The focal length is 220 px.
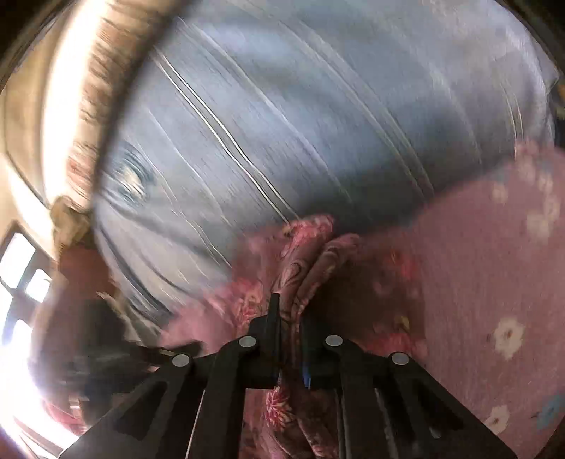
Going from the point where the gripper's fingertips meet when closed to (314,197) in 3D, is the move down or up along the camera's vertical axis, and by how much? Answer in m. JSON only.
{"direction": "up", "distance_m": 0.089}

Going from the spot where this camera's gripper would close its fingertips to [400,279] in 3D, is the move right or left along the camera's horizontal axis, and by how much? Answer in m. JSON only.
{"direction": "right", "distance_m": 0.096}

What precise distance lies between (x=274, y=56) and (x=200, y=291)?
44.7cm

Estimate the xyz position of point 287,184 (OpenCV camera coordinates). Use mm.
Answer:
(1, -67, 254)

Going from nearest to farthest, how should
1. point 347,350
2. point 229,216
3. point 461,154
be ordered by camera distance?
point 347,350 < point 461,154 < point 229,216

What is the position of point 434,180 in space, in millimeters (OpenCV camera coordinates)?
(165, -67, 194)

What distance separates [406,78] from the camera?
143mm

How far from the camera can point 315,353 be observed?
7.3 centimetres

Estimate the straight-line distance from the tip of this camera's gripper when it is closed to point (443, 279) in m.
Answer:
0.12

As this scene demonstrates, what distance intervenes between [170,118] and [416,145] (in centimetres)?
31.7

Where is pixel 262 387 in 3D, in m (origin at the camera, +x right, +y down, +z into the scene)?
(-0.008, 0.052, 0.064)

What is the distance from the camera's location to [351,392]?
0.162 ft

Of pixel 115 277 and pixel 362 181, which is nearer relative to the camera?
pixel 362 181

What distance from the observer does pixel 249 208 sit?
0.950ft

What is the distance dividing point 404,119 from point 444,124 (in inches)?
1.84

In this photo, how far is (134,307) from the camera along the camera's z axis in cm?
58.5

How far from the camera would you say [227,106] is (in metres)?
0.22

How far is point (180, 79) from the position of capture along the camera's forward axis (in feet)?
0.68

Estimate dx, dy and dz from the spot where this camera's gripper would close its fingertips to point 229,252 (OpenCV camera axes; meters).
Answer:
(-0.095, -0.017, 0.222)

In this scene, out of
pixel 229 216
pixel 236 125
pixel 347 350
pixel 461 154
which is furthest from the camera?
pixel 229 216

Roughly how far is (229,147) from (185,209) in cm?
13.9

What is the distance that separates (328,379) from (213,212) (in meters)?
0.29

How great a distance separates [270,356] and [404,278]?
0.14 m

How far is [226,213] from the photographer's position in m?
0.31

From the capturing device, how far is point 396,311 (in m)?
0.15

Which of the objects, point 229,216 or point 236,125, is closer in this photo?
point 236,125

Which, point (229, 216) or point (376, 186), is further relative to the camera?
point (229, 216)
